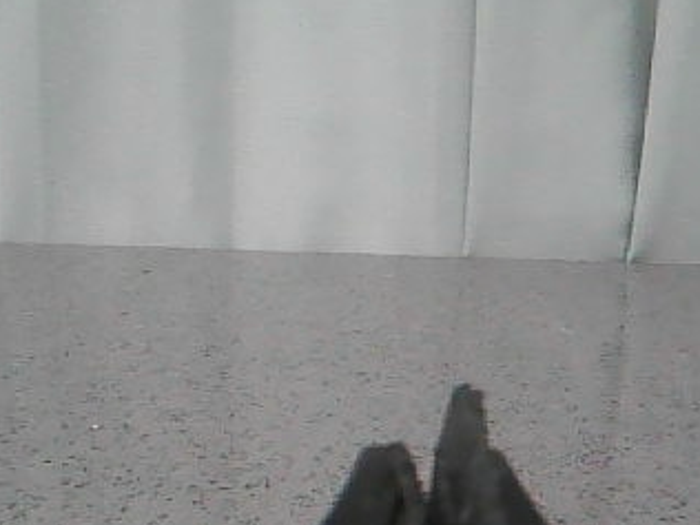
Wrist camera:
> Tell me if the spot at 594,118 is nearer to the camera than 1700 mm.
yes
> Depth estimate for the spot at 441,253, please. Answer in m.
0.753 m
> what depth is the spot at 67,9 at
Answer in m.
0.718 m
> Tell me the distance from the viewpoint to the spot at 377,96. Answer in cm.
72.6 cm
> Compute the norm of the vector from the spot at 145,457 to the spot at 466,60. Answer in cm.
39.2 cm
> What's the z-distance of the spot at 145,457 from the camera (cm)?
42.3 cm
